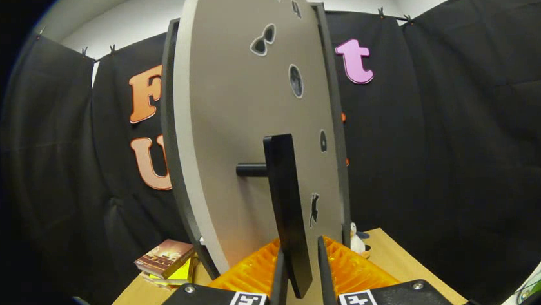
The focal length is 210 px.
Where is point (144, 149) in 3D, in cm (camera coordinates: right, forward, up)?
(-57.7, 84.1, 1.6)

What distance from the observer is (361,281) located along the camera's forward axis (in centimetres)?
7.6

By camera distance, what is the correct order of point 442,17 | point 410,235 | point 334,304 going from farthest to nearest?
point 410,235 → point 442,17 → point 334,304

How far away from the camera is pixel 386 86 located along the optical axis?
0.775 metres

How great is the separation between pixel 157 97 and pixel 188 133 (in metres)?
0.911

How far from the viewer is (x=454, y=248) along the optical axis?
1.958 feet

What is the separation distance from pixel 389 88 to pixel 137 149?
117.4 cm

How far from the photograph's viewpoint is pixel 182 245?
690 mm

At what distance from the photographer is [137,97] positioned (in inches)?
32.94

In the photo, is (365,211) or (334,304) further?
(365,211)

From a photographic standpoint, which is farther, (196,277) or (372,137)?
(372,137)

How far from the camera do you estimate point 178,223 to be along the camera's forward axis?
2.786ft

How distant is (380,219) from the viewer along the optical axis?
83.6cm

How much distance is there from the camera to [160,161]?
83.9cm

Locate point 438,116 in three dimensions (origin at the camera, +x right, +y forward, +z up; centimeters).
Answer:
(71.9, 69.1, 18.2)

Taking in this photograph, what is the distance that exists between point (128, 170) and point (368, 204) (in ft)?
3.704

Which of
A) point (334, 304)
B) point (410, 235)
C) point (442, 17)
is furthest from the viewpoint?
point (410, 235)

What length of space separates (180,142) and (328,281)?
0.113 m

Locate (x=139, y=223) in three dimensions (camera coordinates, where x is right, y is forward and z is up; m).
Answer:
(-0.664, 0.841, -0.389)

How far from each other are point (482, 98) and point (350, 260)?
0.863 m

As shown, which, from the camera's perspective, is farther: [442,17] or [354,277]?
[442,17]

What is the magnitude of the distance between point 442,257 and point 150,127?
5.153ft

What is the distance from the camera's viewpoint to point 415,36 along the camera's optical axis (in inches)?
27.25
